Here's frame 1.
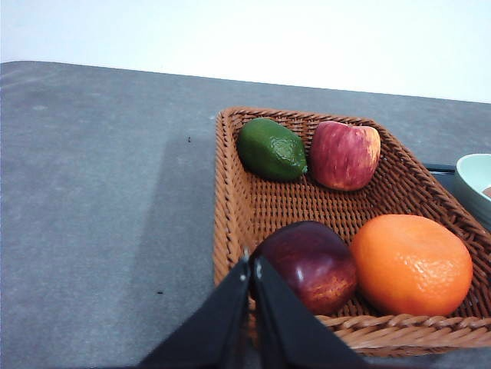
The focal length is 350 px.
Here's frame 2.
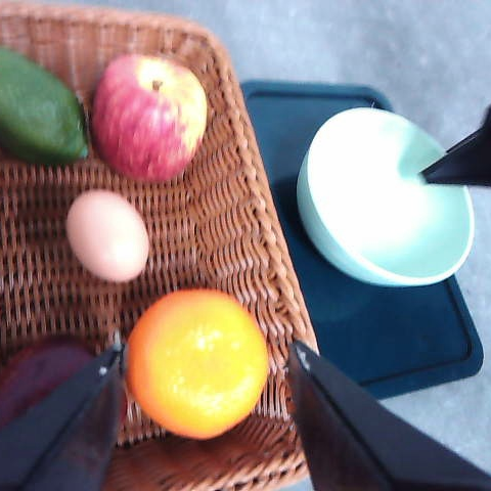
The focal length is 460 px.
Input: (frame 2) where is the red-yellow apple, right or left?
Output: Left.
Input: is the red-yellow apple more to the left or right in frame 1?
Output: Right.
